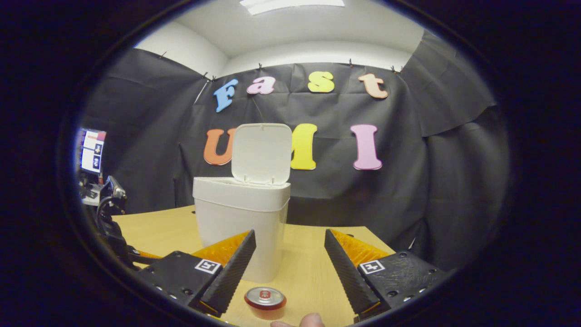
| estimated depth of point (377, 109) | 0.703 m |
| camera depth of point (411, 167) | 0.609 m |
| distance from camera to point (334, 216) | 0.725 m |
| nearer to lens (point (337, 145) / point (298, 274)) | point (298, 274) |
